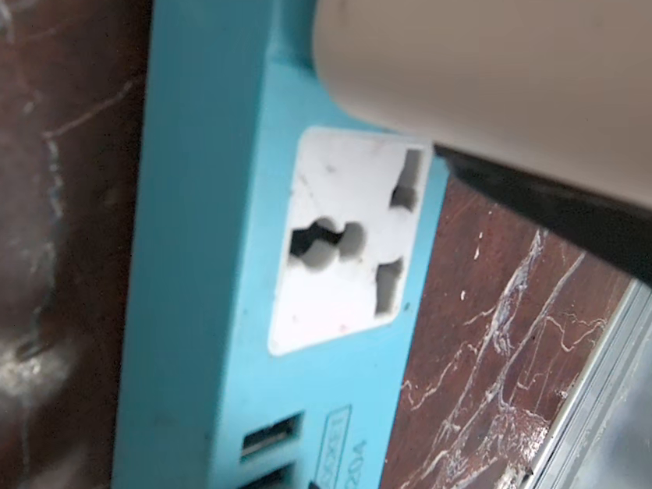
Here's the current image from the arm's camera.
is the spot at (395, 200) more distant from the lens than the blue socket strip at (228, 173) yes
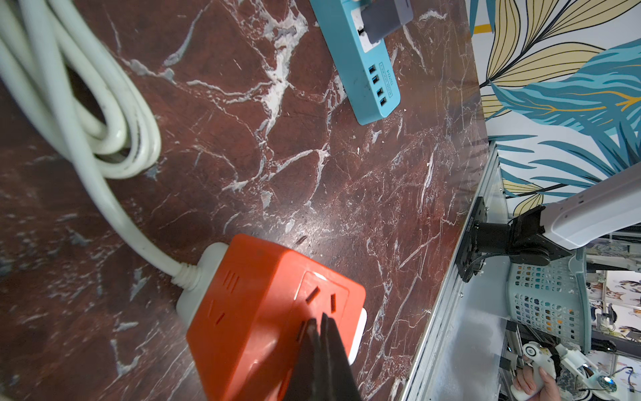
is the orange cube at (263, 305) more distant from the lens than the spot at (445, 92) no
